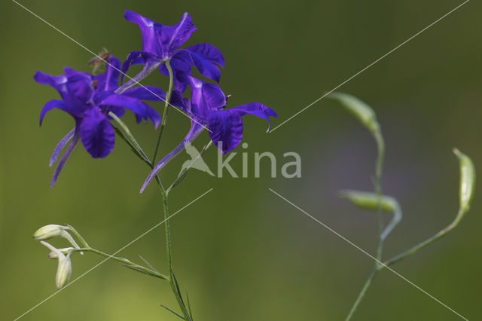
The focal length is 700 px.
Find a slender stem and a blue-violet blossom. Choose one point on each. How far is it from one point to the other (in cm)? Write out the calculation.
Slender stem: pixel (164, 197), depth ≈ 15.4 cm
Blue-violet blossom: pixel (212, 118), depth ≈ 15.6 cm
Gap in the image plane ≈ 2.0 cm
Depth gap = 15.6 - 15.4 = 0.2 cm
Distance = √(gap in the image plane² + depth gap²) = √(2.0² + 0.2²) = 2.0 cm
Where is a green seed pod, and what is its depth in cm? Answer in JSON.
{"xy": [465, 179], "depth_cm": 16.0}
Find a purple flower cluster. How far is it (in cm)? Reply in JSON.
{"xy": [129, 96], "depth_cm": 15.5}
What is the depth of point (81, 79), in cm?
15.0
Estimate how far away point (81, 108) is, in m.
0.150
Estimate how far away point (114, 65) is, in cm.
16.0
